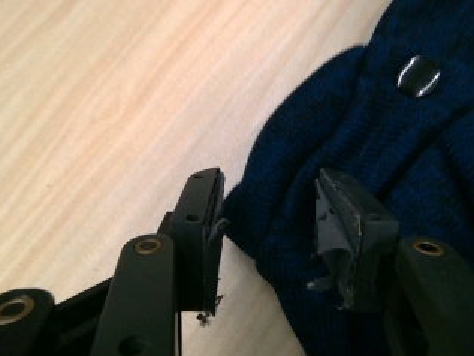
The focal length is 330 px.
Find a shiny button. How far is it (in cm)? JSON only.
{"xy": [420, 77], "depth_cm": 10.0}
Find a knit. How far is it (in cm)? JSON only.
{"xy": [450, 166], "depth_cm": 9.4}
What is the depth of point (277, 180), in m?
0.107
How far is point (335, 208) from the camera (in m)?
0.087
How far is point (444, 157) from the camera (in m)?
0.095
